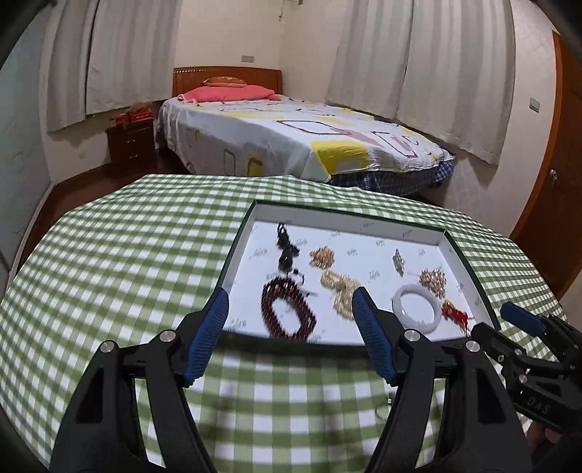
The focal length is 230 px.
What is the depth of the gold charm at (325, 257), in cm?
30.0
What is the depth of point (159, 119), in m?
1.701
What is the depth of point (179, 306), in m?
0.206
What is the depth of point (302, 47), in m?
1.940
